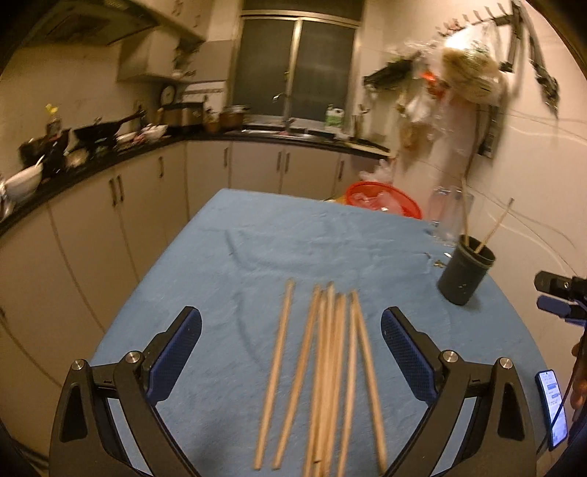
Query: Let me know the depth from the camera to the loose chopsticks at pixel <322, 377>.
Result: About 19.2 cm
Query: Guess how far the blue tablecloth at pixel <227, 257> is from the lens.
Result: About 33.8 cm
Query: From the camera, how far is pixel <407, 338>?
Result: About 7.6 cm
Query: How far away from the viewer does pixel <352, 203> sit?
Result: About 81.6 cm
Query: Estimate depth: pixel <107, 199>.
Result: About 72.3 cm
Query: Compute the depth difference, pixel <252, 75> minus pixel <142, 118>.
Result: About 40.7 cm
